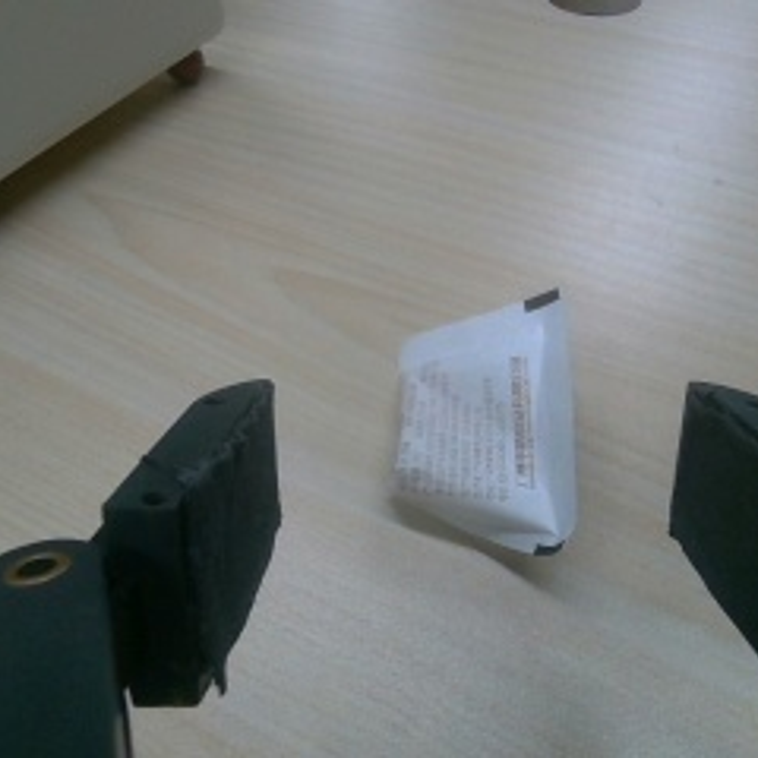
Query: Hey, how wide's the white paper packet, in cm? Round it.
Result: 4 centimetres
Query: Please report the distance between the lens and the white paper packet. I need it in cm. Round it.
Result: 16 centimetres
